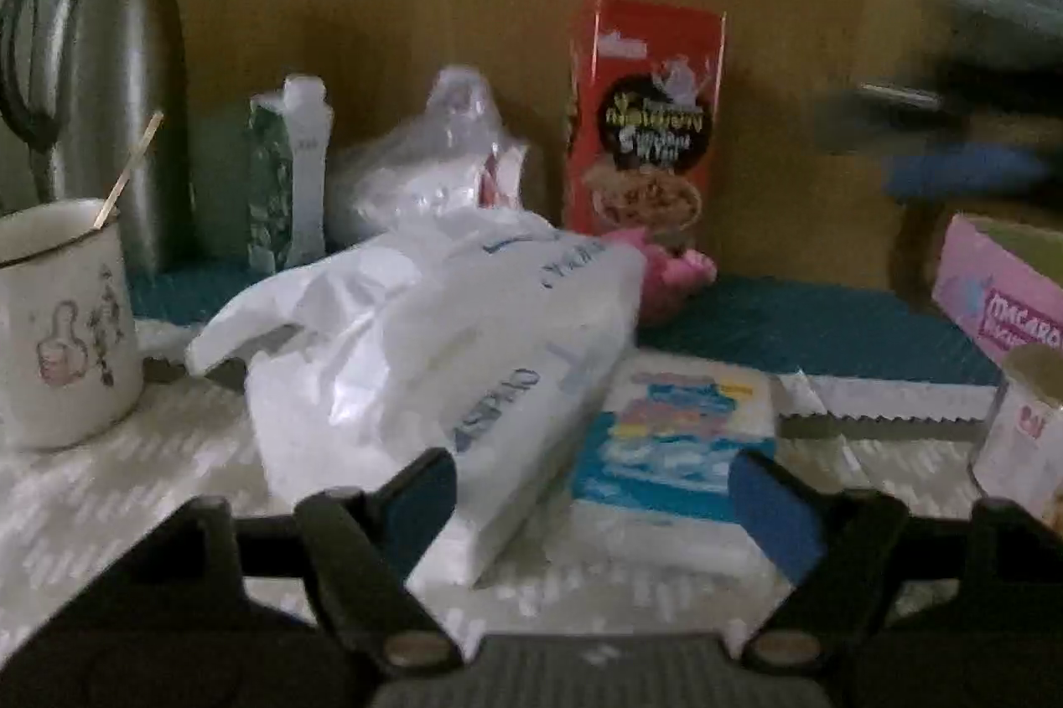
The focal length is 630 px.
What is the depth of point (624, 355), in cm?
25.4
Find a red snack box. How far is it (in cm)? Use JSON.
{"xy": [644, 63], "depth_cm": 34.9}
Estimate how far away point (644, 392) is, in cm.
22.6
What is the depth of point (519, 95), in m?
0.454
